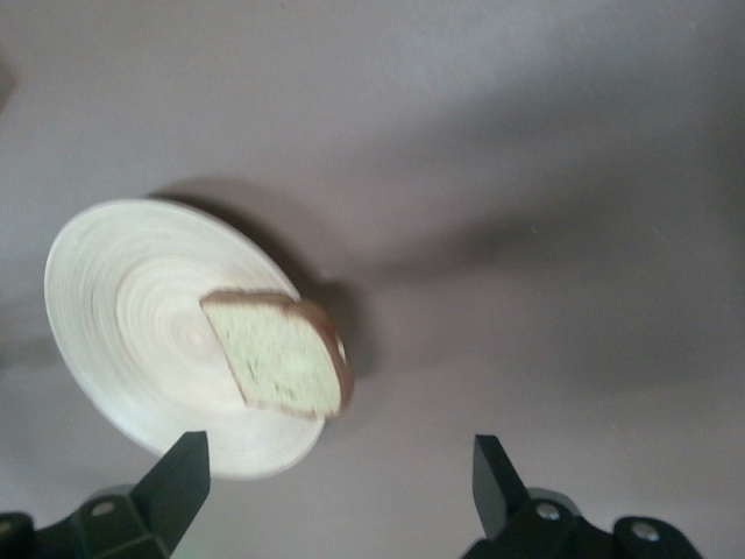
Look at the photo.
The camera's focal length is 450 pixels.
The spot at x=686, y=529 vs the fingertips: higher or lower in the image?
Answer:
lower
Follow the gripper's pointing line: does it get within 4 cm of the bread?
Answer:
no
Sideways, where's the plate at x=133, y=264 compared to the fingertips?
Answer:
21.4 cm left
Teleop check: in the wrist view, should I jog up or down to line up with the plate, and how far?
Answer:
4.5 cm up
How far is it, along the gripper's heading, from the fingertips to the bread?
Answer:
20.8 cm
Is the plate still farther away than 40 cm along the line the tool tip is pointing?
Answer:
no
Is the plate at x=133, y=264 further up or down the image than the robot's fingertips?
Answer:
up
